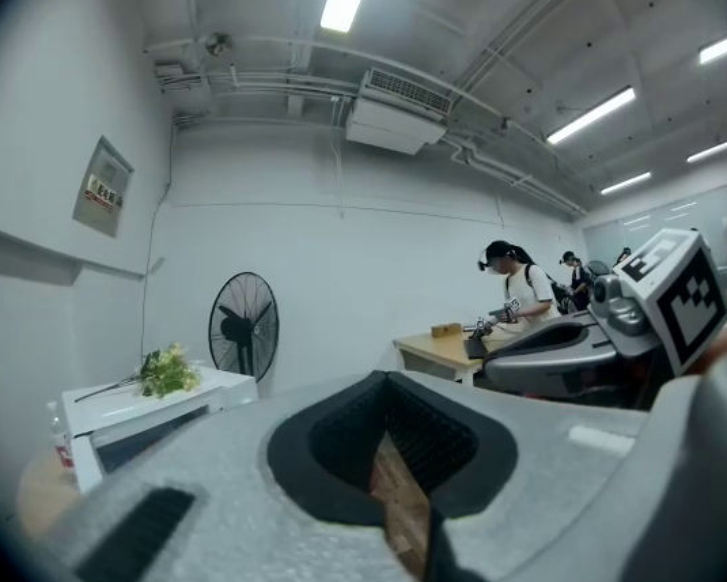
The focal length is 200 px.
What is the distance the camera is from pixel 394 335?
2.068 metres

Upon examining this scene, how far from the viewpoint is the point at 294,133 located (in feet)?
5.886

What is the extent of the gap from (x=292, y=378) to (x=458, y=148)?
3.028 meters

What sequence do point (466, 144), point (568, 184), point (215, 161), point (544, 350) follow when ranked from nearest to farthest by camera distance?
point (544, 350) → point (215, 161) → point (466, 144) → point (568, 184)

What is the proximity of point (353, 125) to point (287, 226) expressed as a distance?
116.6 centimetres

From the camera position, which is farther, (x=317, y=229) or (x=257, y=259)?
(x=317, y=229)

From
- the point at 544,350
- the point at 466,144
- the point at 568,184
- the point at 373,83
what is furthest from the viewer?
the point at 568,184

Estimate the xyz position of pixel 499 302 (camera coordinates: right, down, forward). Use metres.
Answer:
(1.950, 0.200, 2.603)

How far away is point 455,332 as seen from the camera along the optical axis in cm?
192.8

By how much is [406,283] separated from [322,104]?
2.272 m

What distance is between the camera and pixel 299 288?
180.2cm

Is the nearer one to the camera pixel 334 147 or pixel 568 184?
pixel 334 147

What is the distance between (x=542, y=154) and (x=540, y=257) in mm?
1997

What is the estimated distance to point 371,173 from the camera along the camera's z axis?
6.797 ft

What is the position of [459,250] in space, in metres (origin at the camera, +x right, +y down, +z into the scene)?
(1.221, -0.500, 2.393)

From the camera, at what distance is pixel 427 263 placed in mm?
2227

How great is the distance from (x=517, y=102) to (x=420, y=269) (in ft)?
8.691

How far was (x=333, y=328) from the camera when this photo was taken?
187.8 centimetres

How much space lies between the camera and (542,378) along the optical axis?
0.352 feet

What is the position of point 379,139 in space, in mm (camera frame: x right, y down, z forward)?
(144, -1588, 1820)

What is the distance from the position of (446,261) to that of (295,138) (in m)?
2.208

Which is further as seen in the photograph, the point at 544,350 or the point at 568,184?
the point at 568,184

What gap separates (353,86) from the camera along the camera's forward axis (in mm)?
1384
